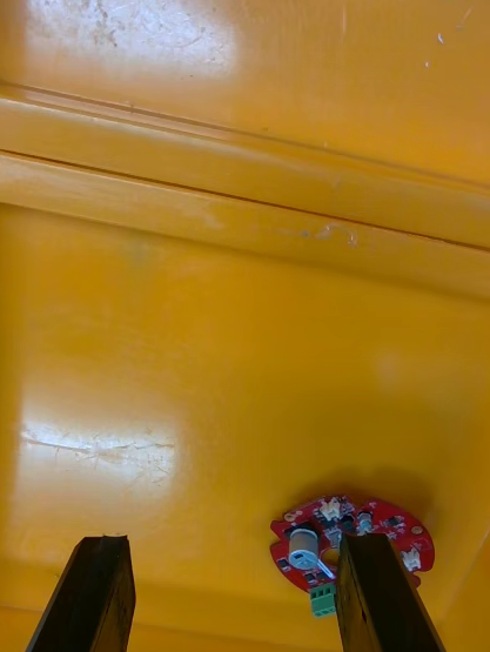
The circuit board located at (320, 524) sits 10.1 in from the camera.
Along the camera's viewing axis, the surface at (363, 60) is 7.3 in out.
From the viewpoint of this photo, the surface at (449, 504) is 10.3 in away.
